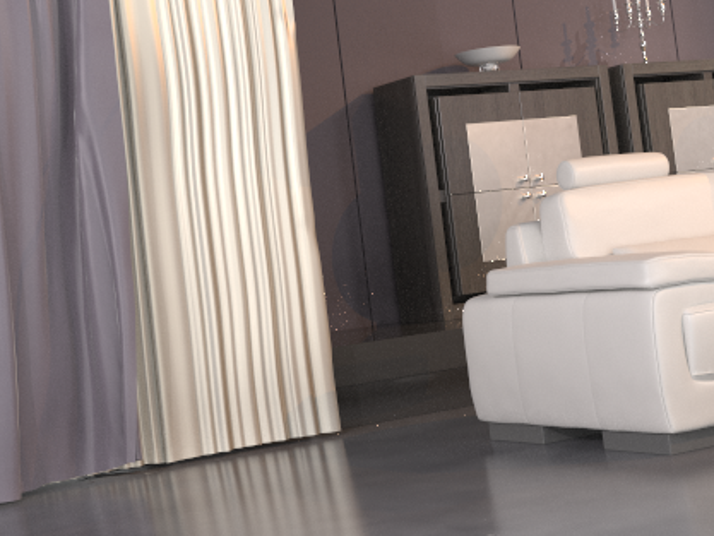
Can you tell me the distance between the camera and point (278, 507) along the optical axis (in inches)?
158

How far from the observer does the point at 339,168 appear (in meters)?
6.83

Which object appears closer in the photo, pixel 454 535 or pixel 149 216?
pixel 454 535

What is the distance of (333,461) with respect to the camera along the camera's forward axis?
4.77m

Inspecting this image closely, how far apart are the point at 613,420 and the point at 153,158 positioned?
1.84m

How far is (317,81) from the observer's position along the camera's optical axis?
680 centimetres

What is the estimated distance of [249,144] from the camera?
5321 mm

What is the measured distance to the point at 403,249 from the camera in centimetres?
682

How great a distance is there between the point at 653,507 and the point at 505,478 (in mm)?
691

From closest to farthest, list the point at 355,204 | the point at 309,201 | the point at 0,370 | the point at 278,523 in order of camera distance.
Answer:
the point at 278,523
the point at 0,370
the point at 309,201
the point at 355,204

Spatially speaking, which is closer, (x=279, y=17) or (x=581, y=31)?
(x=279, y=17)

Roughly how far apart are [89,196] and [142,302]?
425mm

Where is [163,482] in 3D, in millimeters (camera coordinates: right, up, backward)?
(-601, -661, -4753)

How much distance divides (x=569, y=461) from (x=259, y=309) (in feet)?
4.88

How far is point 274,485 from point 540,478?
0.83m

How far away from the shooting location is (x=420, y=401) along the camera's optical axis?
5798 millimetres

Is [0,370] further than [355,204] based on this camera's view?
No

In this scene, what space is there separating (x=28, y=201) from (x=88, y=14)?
0.65 metres

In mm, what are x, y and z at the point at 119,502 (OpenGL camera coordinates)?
(-688, -674, -4423)

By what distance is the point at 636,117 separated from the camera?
7173 mm

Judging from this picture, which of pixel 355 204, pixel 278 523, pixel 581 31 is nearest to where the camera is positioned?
pixel 278 523

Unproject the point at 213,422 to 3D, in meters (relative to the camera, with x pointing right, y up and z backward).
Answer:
(-0.49, -0.52, -5.21)

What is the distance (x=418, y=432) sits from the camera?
5263mm
